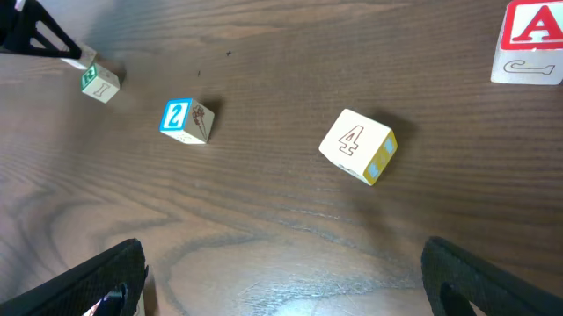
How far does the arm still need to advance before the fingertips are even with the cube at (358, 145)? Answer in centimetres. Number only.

7.4

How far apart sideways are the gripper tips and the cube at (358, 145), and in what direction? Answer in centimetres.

4.3 right

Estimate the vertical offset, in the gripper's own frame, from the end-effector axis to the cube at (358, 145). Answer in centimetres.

1.2 up

